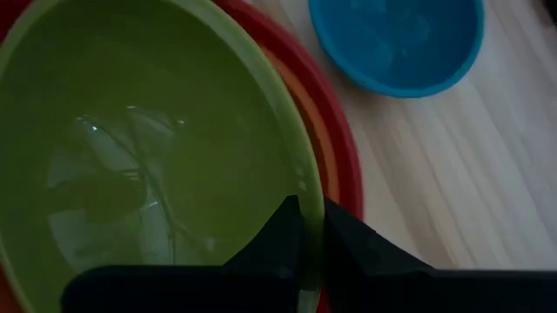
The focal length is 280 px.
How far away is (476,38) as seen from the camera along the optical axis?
0.779 feet

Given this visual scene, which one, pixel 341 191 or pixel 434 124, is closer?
pixel 341 191

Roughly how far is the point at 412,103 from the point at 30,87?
0.308 metres

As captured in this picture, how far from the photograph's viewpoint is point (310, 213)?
0.089 metres

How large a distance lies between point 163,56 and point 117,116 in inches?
1.94

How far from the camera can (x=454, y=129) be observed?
0.300m

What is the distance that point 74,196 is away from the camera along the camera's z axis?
6.37 inches

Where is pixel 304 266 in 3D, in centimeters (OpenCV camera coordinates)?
(0.7, 3.4, 9.0)

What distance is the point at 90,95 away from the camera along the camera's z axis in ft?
0.509

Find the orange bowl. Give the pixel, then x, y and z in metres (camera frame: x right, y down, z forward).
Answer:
[324, 149], at (0.027, -0.006, 0.174)

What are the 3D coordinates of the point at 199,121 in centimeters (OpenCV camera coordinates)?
(-4.3, -2.0, 14.9)

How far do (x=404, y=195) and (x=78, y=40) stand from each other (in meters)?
0.285

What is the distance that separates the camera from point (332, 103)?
16.6 cm

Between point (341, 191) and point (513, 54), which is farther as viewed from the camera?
point (513, 54)

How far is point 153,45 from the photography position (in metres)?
0.137

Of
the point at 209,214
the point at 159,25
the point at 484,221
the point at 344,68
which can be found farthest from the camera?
the point at 484,221

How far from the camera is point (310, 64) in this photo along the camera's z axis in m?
0.167

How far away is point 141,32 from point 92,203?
0.328 feet
